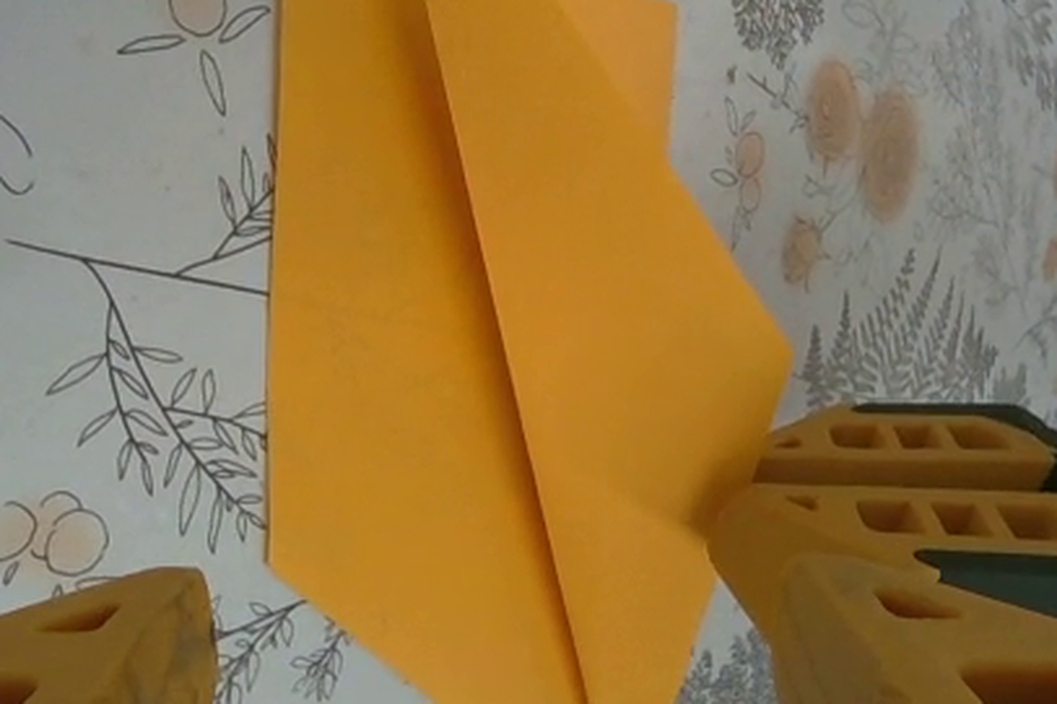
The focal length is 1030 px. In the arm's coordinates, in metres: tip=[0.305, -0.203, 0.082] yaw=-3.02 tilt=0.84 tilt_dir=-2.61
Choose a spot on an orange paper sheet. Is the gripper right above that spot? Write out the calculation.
Orange paper sheet: pixel (525, 359)
Going straight down, the gripper lands at: (125, 436)
Gap right in the image ≈ 0.068 m
Gap up in the image ≈ -0.001 m
Image right, in the arm's axes = (cos(yaw), sin(yaw)) = (cos(-3.02), sin(-3.02)) = (-0.993, -0.121)
Image up, in the arm's axes = (-sin(yaw), cos(yaw)) = (0.121, -0.993)
Move = gap right × image right + gap up × image up = 0.068 × (-0.993, -0.121) + (-0.001) × (0.121, -0.993) = (-0.068, -0.007) m
Target = tip + move = (0.305, -0.203) + (-0.068, -0.007) = (0.237, -0.210) m
Length of the move = √((-0.068)² + (-0.007)²) = 0.068 m
Lined up (within 0.02 m)? 0.068 ≥ 0.02, so no
